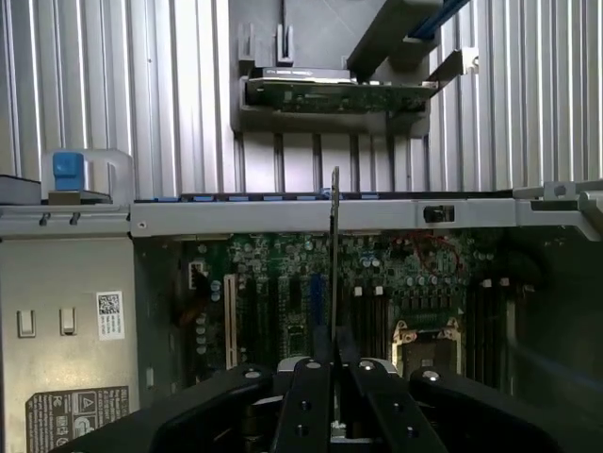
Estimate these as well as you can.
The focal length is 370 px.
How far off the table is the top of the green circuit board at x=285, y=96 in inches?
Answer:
3.0 inches
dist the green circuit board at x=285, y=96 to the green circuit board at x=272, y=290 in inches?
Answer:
6.9 inches
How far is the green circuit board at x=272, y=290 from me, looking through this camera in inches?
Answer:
14.0 inches
